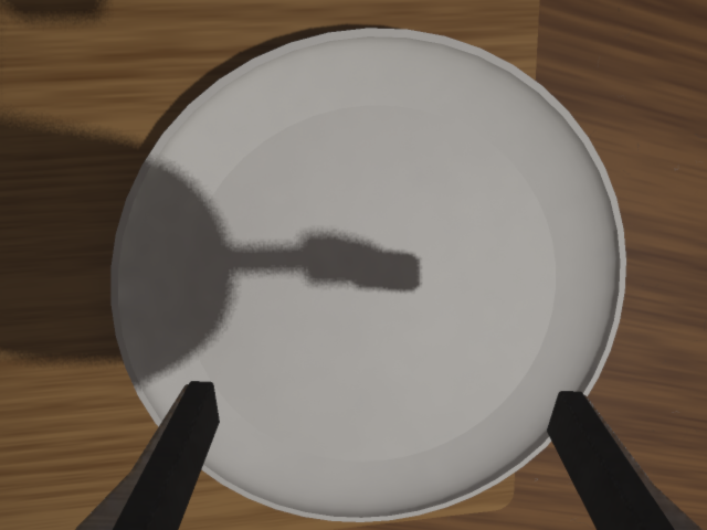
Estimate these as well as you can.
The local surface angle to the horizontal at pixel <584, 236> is 23°.
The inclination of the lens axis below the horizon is 75°.
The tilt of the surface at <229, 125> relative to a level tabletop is 23°.
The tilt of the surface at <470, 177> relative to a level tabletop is 0°.
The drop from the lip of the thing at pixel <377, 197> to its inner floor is 0.5 in.
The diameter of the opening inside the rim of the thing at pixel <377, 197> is 8.4 in.
